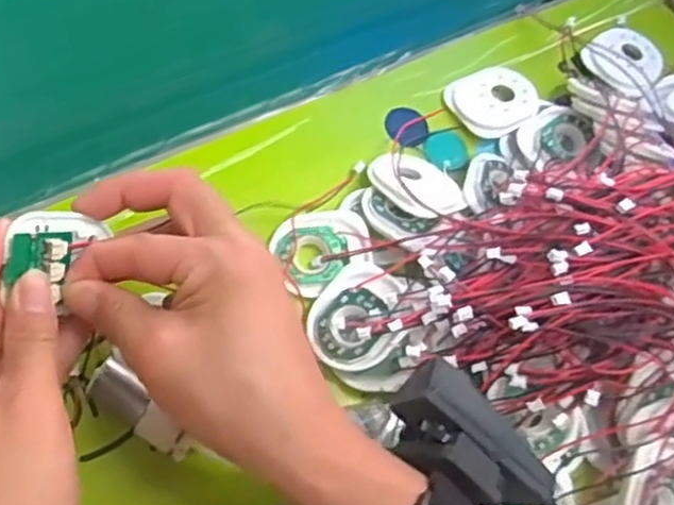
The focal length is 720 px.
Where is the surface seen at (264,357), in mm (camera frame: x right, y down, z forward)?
(-30, 41, 289)

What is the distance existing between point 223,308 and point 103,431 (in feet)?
0.425

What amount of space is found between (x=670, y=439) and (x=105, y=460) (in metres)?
0.279

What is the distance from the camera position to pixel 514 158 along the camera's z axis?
0.481 metres

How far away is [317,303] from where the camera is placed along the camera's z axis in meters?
0.409

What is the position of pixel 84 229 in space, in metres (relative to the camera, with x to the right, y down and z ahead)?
(-0.118, -0.011, 0.324)

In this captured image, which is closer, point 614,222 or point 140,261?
point 140,261

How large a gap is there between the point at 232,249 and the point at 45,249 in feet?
0.289

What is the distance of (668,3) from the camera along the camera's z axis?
0.584 meters

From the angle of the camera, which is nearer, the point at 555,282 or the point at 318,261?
the point at 555,282

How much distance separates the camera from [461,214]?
0.440 meters

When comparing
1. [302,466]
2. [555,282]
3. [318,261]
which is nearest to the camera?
[302,466]

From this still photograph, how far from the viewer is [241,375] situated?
0.284 metres

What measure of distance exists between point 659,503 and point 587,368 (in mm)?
84

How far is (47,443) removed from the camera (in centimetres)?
27.0

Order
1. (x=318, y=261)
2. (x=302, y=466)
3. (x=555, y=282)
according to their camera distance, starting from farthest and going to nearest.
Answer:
(x=318, y=261) → (x=555, y=282) → (x=302, y=466)

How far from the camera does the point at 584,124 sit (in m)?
0.492

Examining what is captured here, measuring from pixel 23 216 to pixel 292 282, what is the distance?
16.0 cm

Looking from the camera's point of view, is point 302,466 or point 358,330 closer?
point 302,466

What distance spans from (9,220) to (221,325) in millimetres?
109

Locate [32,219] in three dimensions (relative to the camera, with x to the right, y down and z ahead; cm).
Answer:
(-13.7, -1.4, 30.7)

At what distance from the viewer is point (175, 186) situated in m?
0.318

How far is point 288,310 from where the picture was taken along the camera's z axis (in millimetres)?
309
